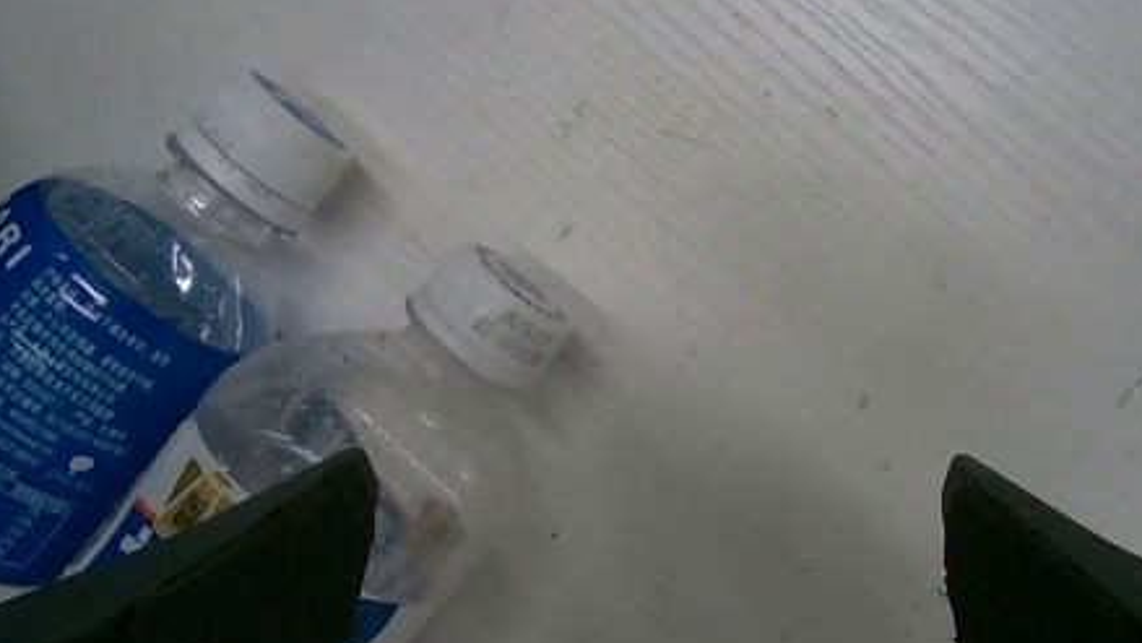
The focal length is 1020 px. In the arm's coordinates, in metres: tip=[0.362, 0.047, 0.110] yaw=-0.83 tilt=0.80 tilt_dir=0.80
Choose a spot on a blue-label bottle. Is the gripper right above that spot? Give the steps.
Blue-label bottle: at (48, 370)
Where the gripper would land: (696, 394)
Gap right in the image: about -0.121 m
Gap up in the image: about 0.010 m
Image right, in the arm's axes = (cos(yaw), sin(yaw)) = (cos(-0.83), sin(-0.83)) = (0.675, -0.738)
Image up, in the arm's axes = (-sin(yaw), cos(yaw)) = (0.738, 0.675)
Move = gap right * image right + gap up * image up = -0.121 * (0.675, -0.738) + 0.010 * (0.738, 0.675) = (-0.074, 0.096) m
Goal = tip + move = (0.362, 0.047) + (-0.074, 0.096) = (0.288, 0.143) m
Length of the move = sqrt((-0.074)^2 + 0.096^2) = 0.121 m
Lined up (within 0.02 m)? 0.121 >= 0.02, so no
